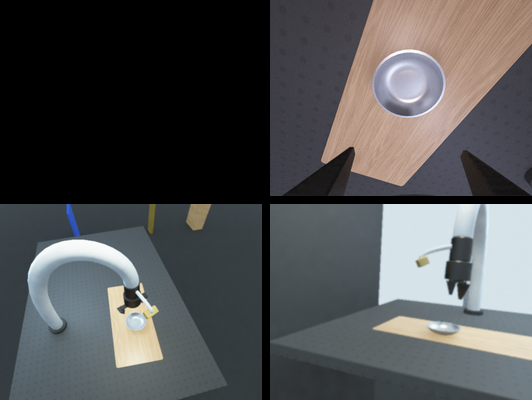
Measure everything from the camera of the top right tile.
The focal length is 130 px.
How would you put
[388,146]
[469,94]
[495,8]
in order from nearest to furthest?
[495,8] → [469,94] → [388,146]

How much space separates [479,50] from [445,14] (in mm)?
71

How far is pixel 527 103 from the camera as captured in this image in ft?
0.756

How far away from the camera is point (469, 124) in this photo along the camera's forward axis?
0.254 metres

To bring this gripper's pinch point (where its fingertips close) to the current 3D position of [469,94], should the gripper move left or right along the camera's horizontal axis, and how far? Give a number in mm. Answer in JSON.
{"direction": "right", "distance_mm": 109}

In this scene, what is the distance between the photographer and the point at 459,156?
0.297 meters

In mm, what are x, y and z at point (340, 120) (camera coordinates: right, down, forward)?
(-117, 43, 252)

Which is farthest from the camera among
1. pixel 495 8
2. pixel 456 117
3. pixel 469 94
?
pixel 456 117

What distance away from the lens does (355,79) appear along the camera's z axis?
0.213m

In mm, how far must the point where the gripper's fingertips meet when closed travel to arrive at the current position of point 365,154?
209

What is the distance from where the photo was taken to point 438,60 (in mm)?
197

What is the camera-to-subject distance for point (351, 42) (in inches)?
7.38

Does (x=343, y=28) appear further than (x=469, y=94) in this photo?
No

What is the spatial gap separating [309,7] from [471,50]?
226 millimetres

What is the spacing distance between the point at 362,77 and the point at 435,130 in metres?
0.170

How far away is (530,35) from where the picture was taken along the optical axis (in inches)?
7.10

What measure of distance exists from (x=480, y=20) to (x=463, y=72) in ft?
0.234

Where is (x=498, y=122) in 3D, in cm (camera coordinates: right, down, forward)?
(18.7, 4.7, 25.1)

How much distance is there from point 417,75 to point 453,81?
6.1cm

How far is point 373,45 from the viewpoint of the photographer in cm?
18.8

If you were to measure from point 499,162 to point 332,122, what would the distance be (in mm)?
382

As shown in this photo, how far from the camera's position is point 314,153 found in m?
0.297

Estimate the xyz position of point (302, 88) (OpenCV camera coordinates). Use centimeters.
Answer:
(-16.7, -1.7, 22.2)

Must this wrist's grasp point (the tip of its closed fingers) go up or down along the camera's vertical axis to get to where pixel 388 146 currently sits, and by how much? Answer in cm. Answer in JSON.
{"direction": "down", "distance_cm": 5.5}

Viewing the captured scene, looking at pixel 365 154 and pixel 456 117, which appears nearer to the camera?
pixel 456 117

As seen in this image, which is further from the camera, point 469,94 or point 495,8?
point 469,94

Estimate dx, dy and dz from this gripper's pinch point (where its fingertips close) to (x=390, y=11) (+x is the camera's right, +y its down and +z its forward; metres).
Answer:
(-0.021, -0.164, 0.045)
